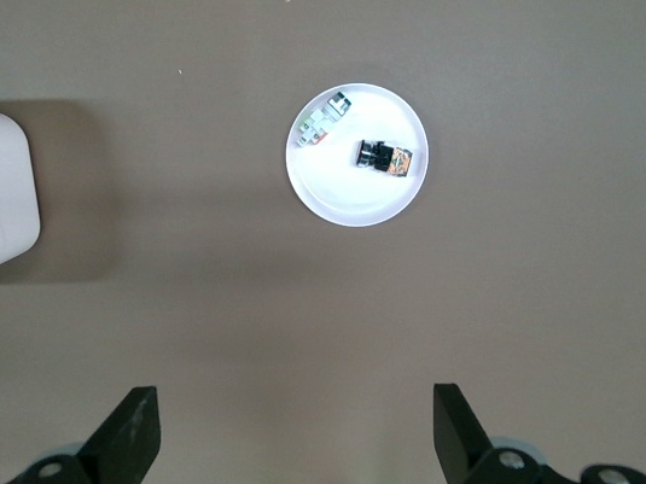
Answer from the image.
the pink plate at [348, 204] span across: 7.2 in
